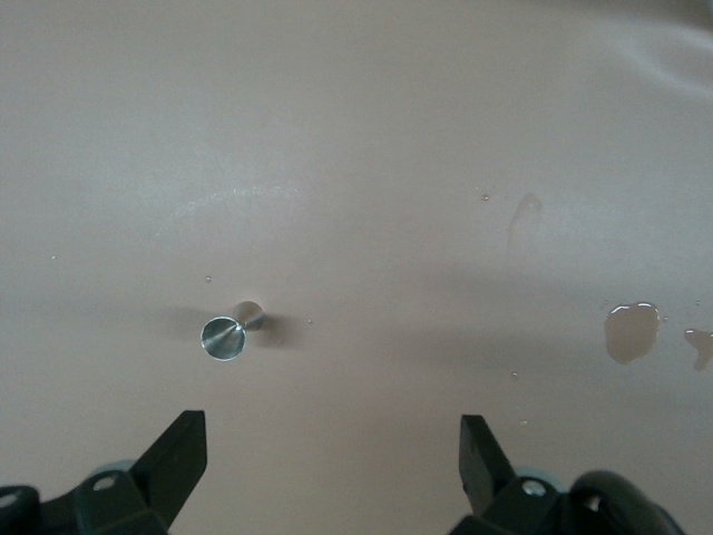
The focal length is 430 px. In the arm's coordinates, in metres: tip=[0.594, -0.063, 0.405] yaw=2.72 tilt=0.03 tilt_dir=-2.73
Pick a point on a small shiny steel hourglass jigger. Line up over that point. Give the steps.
Small shiny steel hourglass jigger: at (224, 333)
Going straight down, the gripper lands at: (345, 299)
Error right in the picture ~ -0.131 m
Error up in the picture ~ -0.021 m
Picture right, in the arm's axes = (cos(yaw), sin(yaw)) = (cos(2.72), sin(2.72)) = (-0.912, 0.409)
Picture up, in the arm's axes = (-sin(yaw), cos(yaw)) = (-0.409, -0.912)
Move = error right * picture right + error up * picture up = -0.131 * (-0.912, 0.409) + (-0.021) * (-0.409, -0.912) = (0.128, -0.034) m
Goal = tip + move = (0.594, -0.063) + (0.128, -0.034) = (0.722, -0.097) m
Distance to move = sqrt(0.128**2 + (-0.034)**2) = 0.132 m
Lined up before moving (within 0.02 m)? 0.132 >= 0.02, so no
